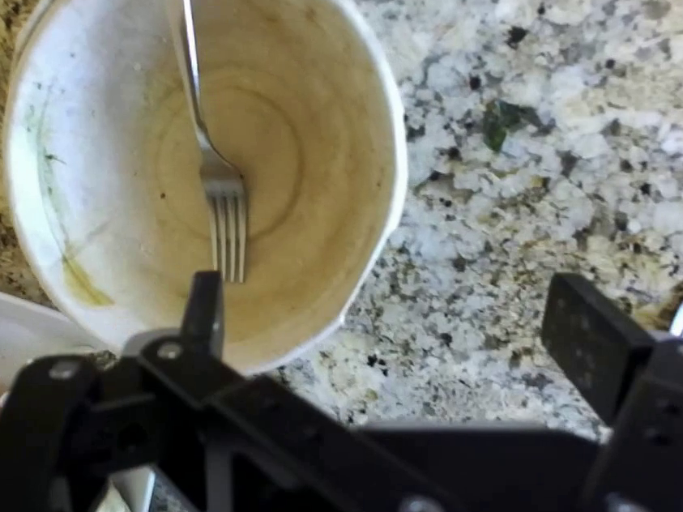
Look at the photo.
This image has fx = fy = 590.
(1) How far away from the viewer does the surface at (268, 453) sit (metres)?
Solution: About 0.083 m.
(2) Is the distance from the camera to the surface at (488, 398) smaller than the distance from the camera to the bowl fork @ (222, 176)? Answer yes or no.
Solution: no
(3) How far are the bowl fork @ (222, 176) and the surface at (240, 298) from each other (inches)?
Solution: About 2.7 in.
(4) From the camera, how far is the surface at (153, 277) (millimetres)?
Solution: It's about 327 mm away.
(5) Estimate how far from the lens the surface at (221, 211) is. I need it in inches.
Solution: The surface at (221, 211) sits about 12.8 in away.
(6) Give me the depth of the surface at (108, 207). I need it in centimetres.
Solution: Estimated at 32.5 cm.
